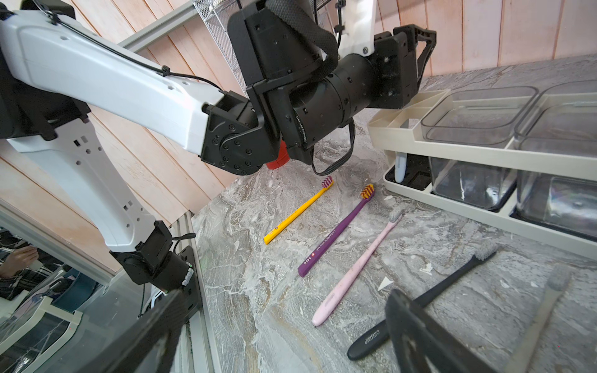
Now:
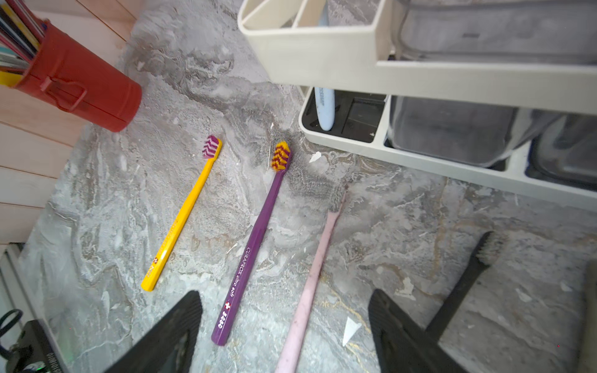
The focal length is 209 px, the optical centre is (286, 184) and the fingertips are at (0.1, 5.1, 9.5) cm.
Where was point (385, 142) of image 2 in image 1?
[431, 192]
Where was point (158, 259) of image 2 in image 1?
[276, 229]
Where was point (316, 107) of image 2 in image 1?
[395, 172]
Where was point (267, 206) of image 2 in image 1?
[351, 215]
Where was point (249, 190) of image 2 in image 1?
[343, 206]
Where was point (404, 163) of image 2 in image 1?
[443, 207]
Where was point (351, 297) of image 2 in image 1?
[390, 267]
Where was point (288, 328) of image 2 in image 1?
[346, 273]
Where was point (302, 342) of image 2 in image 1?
[352, 281]
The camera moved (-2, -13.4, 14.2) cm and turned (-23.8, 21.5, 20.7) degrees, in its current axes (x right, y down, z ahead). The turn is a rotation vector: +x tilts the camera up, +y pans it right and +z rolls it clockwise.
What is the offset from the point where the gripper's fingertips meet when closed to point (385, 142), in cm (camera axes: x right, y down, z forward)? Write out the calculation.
In image 1: (431, 192)
Lens distortion: small
Corrected for the turn = (431, 192) rotated by (23.8, -21.5, -20.7) degrees = (324, 71)
Shift in y = 71 - 142 = -71 px
Pixels from centre = 71 - 184 = -113 px
Depth = (focal length · move down - pixels from centre · move ahead) / shift = (209 · (-13.4) - (-113) · 14.2) / (-71) = (-2800.6 - (-1604.6)) / (-71) = -1196 / (-71) = 16.8 cm
Right of the camera ≈ 8.1 cm
Down from the camera ≈ -3.1 cm
From the fingertips = (right, down, depth) - fingertips = (8.1, -3.1, 16.8) - (0.1, 5.1, 9.5) = (8.0, -8.2, 7.3) cm
Between the fingers? no
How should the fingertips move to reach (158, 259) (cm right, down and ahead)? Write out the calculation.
In image 1: (276, 229)
Lens distortion: small
Corrected for the turn = (276, 229) rotated by (23.8, -21.5, -20.7) degrees = (195, 158)
Shift in y = 158 - 259 = -101 px
Pixels from centre = 158 - 184 = -26 px
Depth = (focal length · move down - pixels from centre · move ahead) / shift = (209 · (-13.4) - (-26) · 14.2) / (-101) = (-2800.6 - (-369.2)) / (-101) = -2431.4 / (-101) = 24.1 cm
Right of the camera ≈ -14.8 cm
Down from the camera ≈ 8.2 cm
From the fingertips = (right, down, depth) - fingertips = (-14.8, 8.2, 24.1) - (0.1, 5.1, 9.5) = (-14.9, 3.1, 14.6) cm
Between the fingers? no
